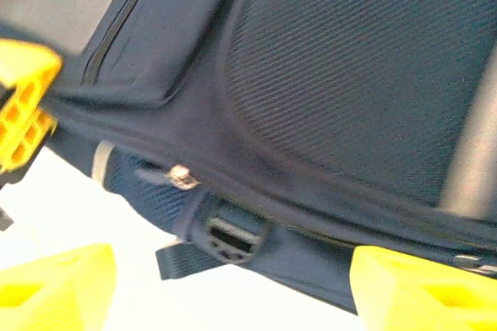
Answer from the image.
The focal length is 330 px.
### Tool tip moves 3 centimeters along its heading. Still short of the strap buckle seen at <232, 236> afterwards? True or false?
true

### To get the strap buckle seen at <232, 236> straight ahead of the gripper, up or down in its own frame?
down

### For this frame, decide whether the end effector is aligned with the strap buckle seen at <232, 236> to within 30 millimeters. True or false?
false

